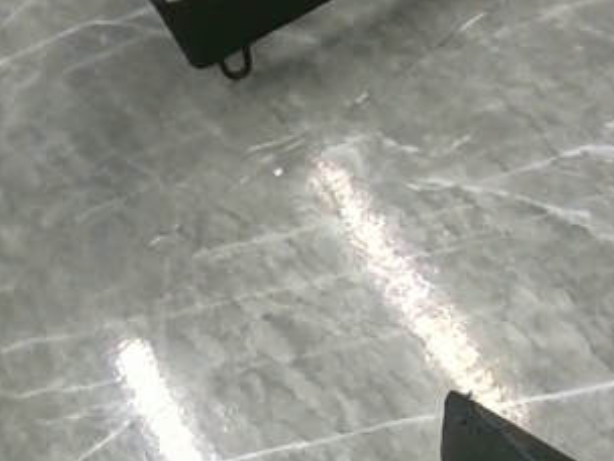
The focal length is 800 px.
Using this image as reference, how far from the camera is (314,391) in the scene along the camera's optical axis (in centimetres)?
35.0

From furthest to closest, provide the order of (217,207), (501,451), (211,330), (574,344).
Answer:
(217,207) → (211,330) → (574,344) → (501,451)

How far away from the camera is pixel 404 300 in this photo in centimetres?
35.9

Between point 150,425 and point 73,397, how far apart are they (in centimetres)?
4.7

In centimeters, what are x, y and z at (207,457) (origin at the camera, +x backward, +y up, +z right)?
(-34.9, -10.3, -4.5)

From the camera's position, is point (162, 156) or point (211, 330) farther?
point (162, 156)

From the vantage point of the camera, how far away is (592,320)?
33.5 centimetres

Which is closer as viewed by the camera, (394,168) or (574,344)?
(574,344)

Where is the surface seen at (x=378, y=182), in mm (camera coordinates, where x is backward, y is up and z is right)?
(-390, 22, 34)

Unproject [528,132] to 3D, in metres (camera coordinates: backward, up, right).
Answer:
(-0.382, 0.044, 0.101)

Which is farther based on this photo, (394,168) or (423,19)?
(423,19)

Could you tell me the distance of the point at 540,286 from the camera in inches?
13.64

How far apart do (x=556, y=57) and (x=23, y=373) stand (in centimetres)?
30.5

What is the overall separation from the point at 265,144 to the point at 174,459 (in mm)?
167

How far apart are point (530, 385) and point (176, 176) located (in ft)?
0.684

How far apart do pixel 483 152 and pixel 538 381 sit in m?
0.112

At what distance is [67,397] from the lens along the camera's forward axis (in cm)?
38.2

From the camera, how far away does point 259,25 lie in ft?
1.345

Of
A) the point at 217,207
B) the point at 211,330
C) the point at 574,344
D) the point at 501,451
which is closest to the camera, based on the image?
the point at 501,451

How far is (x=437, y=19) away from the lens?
0.424 meters

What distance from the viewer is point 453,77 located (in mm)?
406

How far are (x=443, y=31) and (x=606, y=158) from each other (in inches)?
4.25

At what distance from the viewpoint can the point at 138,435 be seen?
363 millimetres
